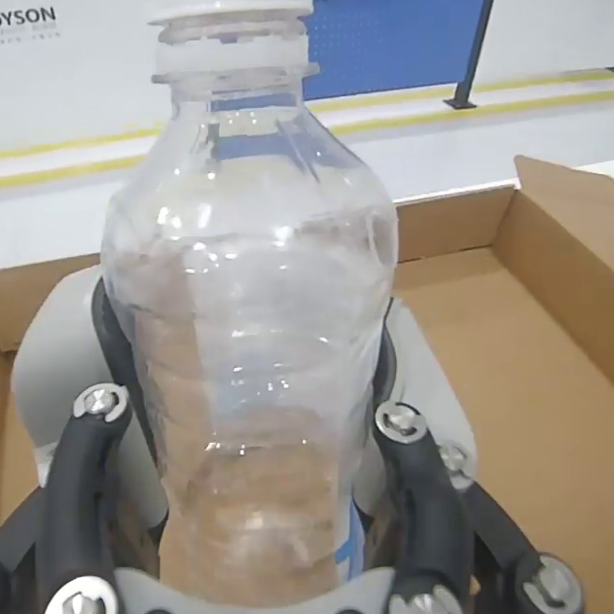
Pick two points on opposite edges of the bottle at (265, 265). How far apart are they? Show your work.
Real size ≈ 6.4 cm
Edges: (102, 243), (392, 283)
Size in pixels = sqrt((392 - 102)^2 + (283 - 243)^2) = 293 px
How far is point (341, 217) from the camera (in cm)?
9.2
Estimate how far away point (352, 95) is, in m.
2.475
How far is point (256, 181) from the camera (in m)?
0.091
